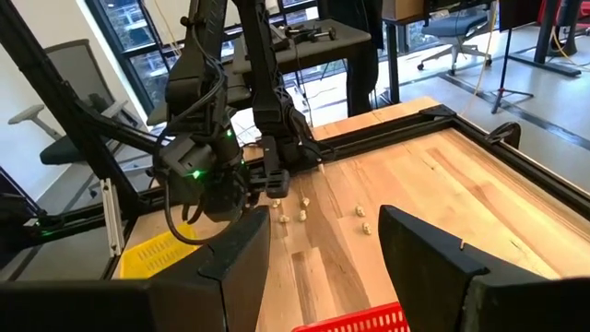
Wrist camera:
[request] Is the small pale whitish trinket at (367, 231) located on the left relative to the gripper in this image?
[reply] No.
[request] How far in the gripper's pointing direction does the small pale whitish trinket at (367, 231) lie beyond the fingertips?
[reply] 30.7 cm.
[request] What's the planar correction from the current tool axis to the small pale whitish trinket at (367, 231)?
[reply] 9.4 cm to the right, 20.7 cm down.
